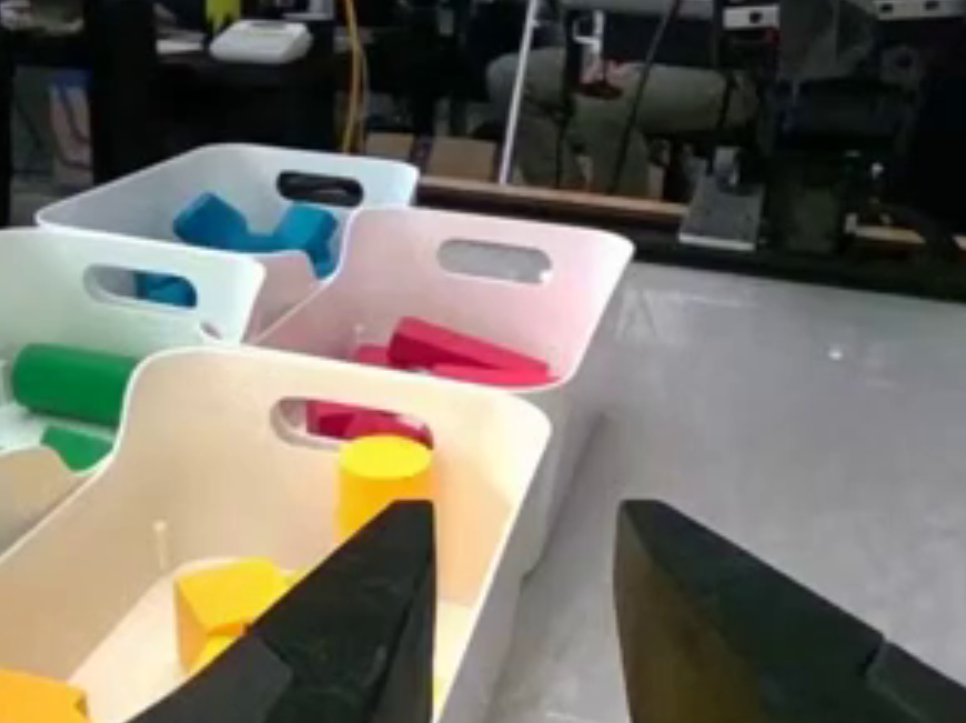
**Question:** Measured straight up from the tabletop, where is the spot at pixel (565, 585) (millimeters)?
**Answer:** It's 0 mm up.

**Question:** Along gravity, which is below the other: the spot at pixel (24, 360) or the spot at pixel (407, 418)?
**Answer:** The spot at pixel (24, 360) is lower.

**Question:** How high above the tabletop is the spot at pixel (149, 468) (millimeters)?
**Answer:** It's 55 mm up.

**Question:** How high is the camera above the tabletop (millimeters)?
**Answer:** It's 229 mm up.

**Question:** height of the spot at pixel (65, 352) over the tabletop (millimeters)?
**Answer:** Its height is 45 mm.

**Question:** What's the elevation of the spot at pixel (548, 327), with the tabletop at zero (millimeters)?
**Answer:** It's 40 mm up.

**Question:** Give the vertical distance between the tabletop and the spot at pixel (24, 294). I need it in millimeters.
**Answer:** It's 68 mm up.

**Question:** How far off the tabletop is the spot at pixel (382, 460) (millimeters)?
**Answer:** It's 70 mm up.

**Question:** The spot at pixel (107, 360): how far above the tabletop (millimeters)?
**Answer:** Its height is 43 mm.

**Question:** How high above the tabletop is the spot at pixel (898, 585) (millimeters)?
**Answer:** It's 0 mm up.

